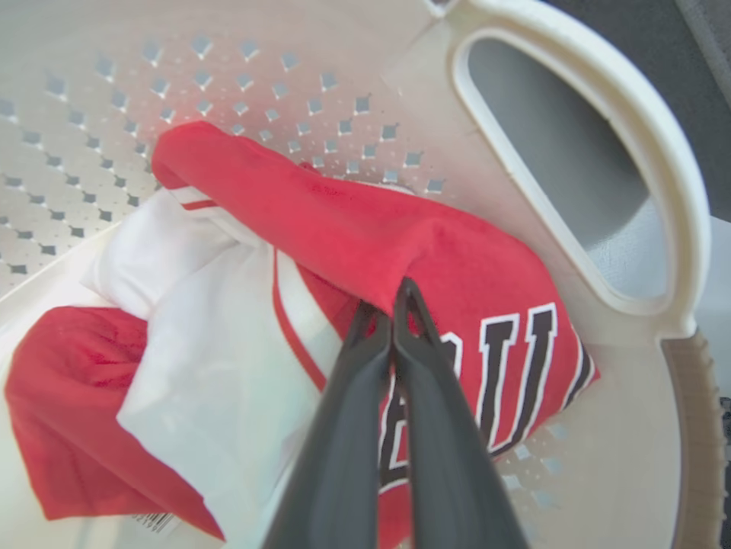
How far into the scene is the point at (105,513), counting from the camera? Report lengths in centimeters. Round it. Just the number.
18
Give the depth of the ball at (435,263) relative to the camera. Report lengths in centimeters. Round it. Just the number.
Not in frame.
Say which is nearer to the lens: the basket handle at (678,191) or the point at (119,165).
basket handle at (678,191)
